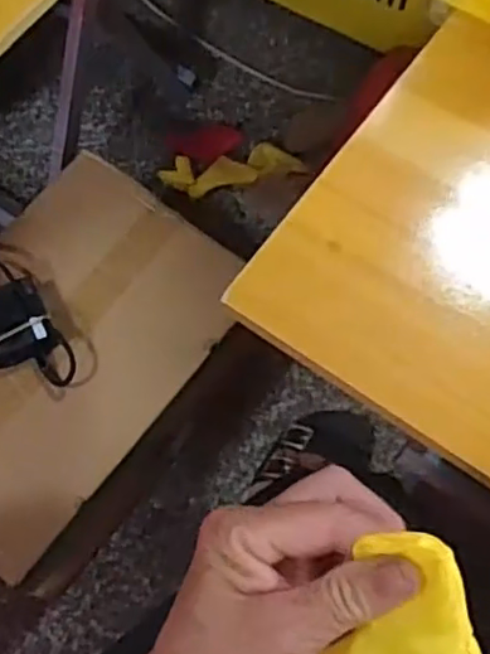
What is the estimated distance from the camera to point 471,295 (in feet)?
1.625

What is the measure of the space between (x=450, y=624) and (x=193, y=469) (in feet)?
2.261

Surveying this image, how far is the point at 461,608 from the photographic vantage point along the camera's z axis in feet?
0.867

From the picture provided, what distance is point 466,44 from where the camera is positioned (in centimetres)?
58.2

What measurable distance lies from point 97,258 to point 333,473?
0.601 metres

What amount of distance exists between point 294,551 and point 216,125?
97.2 cm

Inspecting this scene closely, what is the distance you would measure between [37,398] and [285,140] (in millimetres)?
569

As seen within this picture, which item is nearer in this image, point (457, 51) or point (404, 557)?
point (404, 557)

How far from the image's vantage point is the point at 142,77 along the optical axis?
118.9cm

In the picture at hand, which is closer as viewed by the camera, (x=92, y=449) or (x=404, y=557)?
(x=404, y=557)

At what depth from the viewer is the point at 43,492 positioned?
29.45 inches

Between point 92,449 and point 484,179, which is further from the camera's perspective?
point 92,449

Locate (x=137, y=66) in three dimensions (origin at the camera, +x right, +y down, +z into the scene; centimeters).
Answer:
(-16.7, -40.3, 119.0)

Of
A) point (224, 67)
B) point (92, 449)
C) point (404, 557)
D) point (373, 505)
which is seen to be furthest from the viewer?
point (224, 67)

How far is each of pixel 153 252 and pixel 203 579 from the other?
0.617m

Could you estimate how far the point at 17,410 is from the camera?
781 mm

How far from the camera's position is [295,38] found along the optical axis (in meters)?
1.251

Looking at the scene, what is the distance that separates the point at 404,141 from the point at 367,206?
0.195 feet

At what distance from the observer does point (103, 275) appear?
0.850 m

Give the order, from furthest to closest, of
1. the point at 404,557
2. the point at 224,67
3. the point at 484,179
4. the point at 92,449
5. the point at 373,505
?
1. the point at 224,67
2. the point at 92,449
3. the point at 484,179
4. the point at 373,505
5. the point at 404,557

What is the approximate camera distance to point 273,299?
1.595 feet

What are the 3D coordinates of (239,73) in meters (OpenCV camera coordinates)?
(-0.010, -0.395, 1.217)

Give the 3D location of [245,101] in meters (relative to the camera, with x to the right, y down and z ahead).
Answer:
(-0.002, -0.345, 1.193)
